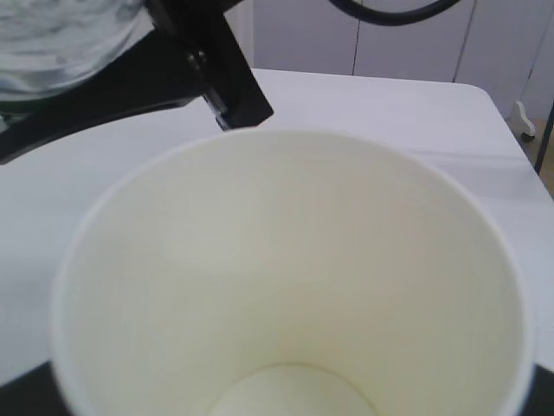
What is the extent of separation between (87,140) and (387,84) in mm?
359

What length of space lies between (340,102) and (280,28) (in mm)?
1122

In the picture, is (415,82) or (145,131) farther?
(415,82)

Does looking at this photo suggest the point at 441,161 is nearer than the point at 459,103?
Yes

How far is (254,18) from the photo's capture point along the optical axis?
1.500m

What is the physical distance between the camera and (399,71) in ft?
5.102

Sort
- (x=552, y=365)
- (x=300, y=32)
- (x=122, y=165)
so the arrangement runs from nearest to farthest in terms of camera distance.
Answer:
(x=552, y=365) < (x=122, y=165) < (x=300, y=32)

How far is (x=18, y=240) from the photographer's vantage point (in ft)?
0.939

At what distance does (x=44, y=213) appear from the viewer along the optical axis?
311mm

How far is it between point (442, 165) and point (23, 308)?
0.336 metres

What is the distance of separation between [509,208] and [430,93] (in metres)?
0.233

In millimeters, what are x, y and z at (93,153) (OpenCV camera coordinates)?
(-163, -36, 379)

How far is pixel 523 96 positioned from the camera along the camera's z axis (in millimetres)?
1605

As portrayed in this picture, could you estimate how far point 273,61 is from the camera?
1.575 metres

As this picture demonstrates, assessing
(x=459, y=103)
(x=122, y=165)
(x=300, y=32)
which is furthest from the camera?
(x=300, y=32)

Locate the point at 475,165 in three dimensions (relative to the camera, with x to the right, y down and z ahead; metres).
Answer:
(0.179, -0.026, 0.386)

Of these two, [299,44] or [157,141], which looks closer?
[157,141]

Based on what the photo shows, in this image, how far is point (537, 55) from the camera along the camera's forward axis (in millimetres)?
1513

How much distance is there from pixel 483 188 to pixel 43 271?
331 millimetres

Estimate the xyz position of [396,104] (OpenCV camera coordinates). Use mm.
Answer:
(138, -103, 492)

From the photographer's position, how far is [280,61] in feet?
5.144

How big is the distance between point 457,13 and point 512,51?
259 millimetres

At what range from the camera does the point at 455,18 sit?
4.750 ft
